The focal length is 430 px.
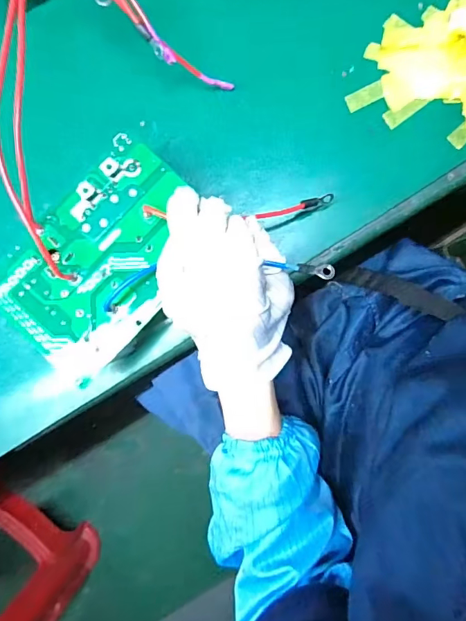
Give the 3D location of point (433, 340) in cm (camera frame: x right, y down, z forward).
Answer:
(17.0, 2.5, 35.5)

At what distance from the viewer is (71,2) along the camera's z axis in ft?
1.161

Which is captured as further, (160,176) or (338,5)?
(338,5)

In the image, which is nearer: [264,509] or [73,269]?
[73,269]

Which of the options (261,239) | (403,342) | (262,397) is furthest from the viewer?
(403,342)

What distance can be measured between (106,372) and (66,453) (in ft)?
2.809

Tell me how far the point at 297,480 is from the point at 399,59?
14.35 inches

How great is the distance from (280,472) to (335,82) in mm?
331

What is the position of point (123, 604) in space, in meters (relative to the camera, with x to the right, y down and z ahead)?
(-0.305, 0.824, 1.309)

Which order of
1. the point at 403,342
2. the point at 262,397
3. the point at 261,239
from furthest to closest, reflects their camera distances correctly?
the point at 403,342 → the point at 262,397 → the point at 261,239

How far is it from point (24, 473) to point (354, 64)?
106.3 cm

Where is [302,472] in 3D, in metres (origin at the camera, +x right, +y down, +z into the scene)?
(0.056, 0.127, 0.351)

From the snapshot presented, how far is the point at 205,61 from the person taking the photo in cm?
36.3

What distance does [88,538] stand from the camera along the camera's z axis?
1.125m

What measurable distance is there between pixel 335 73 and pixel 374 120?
0.179 feet

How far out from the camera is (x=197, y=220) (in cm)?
28.6

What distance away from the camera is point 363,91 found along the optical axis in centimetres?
35.2

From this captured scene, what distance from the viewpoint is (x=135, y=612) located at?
131.4 centimetres

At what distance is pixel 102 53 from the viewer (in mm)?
354

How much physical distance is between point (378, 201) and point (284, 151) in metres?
0.093

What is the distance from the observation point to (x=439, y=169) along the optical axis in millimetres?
351

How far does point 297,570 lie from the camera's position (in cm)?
35.1
